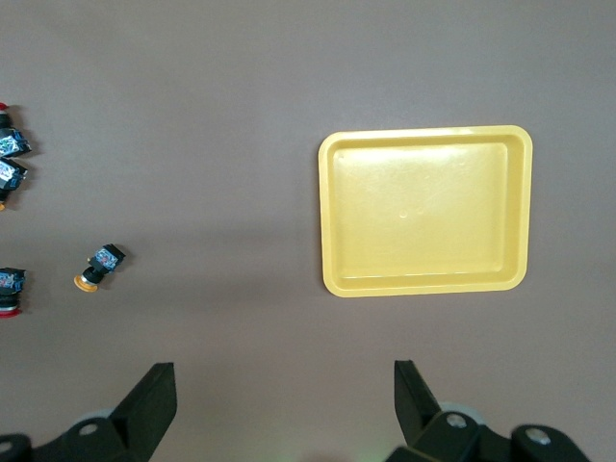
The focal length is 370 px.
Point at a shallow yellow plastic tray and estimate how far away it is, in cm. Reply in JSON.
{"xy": [424, 207], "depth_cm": 61.4}
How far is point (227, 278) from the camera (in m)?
0.633
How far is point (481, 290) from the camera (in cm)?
61.0
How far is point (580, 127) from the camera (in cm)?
59.2
